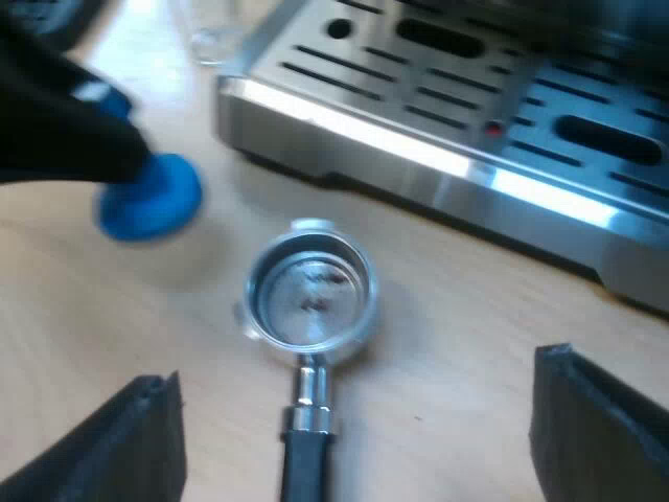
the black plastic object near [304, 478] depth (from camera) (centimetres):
27
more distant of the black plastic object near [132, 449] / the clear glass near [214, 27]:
clear glass
